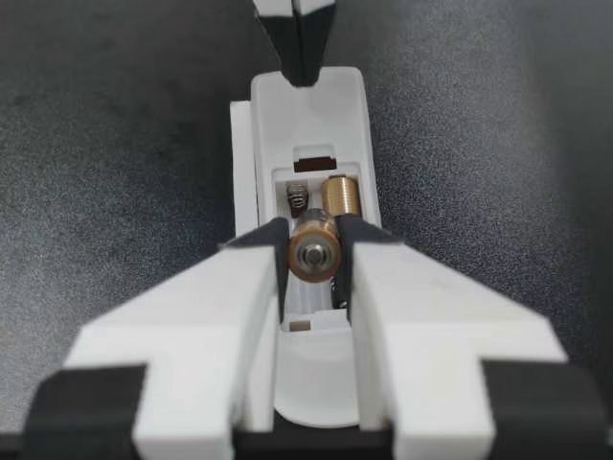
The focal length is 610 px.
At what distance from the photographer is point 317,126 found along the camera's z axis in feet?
0.76

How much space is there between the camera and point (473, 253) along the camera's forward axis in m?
0.24

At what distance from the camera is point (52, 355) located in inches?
8.80

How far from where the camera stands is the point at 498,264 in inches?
9.23

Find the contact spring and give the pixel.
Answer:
[299, 195]

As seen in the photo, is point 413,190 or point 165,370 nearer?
point 165,370

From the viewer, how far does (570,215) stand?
0.796ft

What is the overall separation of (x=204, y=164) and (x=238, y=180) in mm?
17

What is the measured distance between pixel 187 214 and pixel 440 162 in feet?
0.35

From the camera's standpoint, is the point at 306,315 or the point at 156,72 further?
the point at 156,72

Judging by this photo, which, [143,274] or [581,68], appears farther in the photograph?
[581,68]

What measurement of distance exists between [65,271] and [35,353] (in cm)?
3.3

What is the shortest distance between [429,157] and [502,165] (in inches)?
1.18

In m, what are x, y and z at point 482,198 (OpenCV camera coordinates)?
(0.072, -0.016, 0.247)

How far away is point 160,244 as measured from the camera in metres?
0.24

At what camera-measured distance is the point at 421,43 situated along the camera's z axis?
282 millimetres

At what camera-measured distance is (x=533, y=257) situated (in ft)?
0.77

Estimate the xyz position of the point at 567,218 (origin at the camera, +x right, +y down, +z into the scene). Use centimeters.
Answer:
(10.5, -0.8, 24.2)
